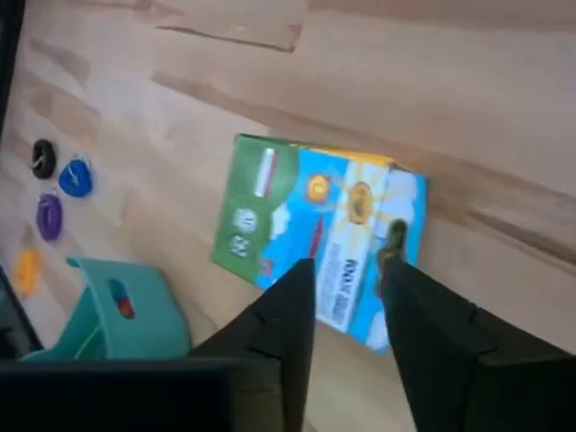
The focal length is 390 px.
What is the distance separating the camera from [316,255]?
0.569 feet

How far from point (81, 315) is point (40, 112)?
328mm

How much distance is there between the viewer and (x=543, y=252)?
0.452 feet

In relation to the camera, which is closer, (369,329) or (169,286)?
(369,329)

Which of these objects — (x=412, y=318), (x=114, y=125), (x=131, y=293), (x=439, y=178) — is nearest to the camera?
(x=412, y=318)

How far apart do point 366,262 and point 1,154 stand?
66.7cm

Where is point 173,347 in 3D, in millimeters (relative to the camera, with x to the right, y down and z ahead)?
(-73, 84, 259)

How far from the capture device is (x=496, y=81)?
0.150 meters

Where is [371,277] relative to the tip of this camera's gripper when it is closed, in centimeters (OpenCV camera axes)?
(1.4, 0.7, 4.7)

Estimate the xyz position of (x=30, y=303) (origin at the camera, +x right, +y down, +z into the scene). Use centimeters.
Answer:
(-31.3, 10.6, 50.2)

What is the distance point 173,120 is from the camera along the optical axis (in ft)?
1.007

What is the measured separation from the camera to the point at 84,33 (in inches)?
16.92

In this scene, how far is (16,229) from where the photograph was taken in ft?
1.825

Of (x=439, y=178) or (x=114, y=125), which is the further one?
(x=114, y=125)

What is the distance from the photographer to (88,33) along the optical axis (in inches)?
16.63

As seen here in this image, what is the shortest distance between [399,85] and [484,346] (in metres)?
0.147

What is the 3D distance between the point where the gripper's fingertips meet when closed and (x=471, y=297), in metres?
0.075

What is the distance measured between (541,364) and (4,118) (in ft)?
2.468

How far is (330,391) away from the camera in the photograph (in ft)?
0.660

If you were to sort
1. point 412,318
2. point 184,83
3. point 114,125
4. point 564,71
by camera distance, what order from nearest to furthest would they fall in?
1. point 412,318
2. point 564,71
3. point 184,83
4. point 114,125

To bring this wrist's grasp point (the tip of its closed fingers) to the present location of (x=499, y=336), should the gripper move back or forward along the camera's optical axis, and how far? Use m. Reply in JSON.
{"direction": "back", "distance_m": 0.046}

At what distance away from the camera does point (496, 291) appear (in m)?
0.149

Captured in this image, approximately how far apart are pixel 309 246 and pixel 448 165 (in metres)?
0.070

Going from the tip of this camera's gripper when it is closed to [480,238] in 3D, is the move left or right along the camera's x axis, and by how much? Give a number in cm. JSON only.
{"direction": "right", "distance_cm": 5.9}

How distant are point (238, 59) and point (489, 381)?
0.248 meters

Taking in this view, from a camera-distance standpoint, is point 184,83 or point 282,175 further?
point 184,83

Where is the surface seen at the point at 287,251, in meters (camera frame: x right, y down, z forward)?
(0.000, 0.016, 0.185)
